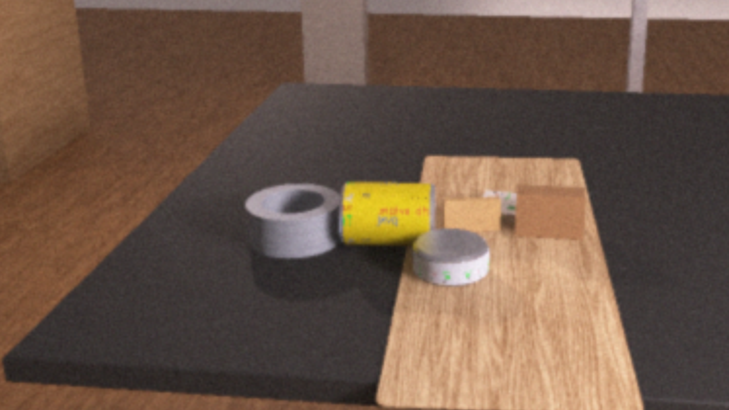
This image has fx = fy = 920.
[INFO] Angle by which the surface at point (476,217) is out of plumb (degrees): 0
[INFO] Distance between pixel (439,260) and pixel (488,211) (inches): 6.3
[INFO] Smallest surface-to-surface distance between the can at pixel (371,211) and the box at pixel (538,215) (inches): 3.8
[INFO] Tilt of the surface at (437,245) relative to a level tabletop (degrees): 1
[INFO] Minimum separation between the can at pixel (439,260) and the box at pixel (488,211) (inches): 2.3
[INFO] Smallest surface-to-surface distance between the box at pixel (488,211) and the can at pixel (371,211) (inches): 0.4
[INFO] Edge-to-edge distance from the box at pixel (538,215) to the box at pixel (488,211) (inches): 0.8
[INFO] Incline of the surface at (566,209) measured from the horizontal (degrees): 90
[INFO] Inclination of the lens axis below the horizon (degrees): 23
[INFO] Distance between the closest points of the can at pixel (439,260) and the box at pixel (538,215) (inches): 3.1
